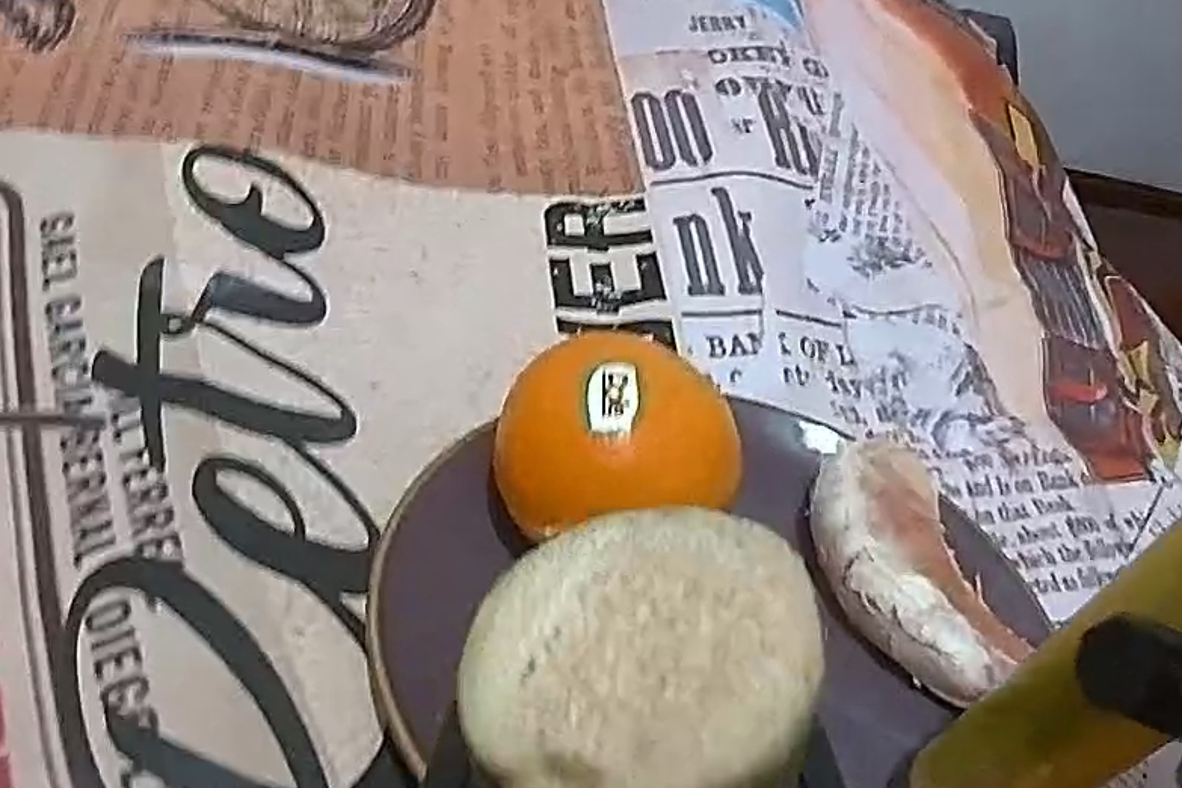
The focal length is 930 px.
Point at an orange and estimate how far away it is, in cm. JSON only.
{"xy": [606, 426], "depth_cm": 22.3}
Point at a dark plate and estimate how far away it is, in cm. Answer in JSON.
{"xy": [447, 542], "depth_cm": 23.3}
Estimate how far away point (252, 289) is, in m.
0.29
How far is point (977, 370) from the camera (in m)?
0.35
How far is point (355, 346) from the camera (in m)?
0.29
